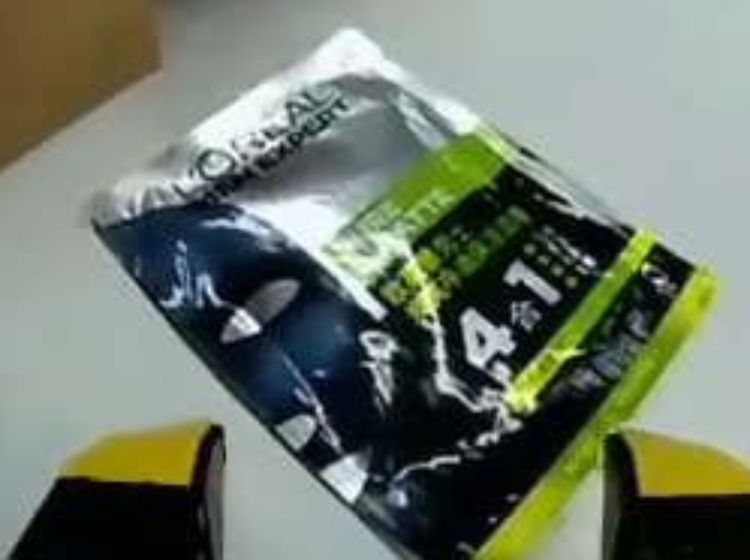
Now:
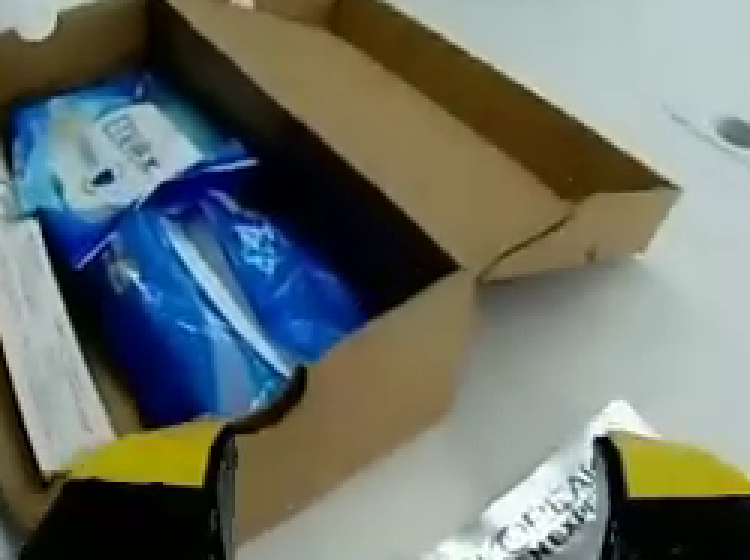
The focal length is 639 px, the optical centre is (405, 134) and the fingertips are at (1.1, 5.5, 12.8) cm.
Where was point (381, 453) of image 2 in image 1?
[91, 107]
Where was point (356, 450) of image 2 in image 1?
[57, 91]
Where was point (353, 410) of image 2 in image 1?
[28, 11]
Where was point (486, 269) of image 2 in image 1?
out of view
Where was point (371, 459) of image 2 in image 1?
[81, 113]
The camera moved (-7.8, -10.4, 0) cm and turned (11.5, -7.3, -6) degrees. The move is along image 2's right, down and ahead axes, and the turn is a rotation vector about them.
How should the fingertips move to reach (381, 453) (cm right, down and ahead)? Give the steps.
Same point in image 1: (91, 107)
Lens distortion: too large to triangulate
Estimated depth ≈ 22.2 cm
Right of the camera ≈ -0.9 cm
Down from the camera ≈ 12.2 cm
From the fingertips = (right, down, depth) - fingertips = (-0.9, 12.2, 22.2) - (1.1, 5.5, 12.8) = (-2.0, 6.7, 9.4) cm
Is that point where the fingertips would close? no
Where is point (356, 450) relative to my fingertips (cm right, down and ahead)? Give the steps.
Same point in image 1: (57, 91)
Lens distortion: too large to triangulate
Estimated depth ≈ 20.5 cm
Right of the camera ≈ -1.7 cm
Down from the camera ≈ 11.1 cm
From the fingertips = (right, down, depth) - fingertips = (-1.7, 11.1, 20.5) - (1.1, 5.5, 12.8) = (-2.8, 5.6, 7.7) cm
Is that point where the fingertips would close? no
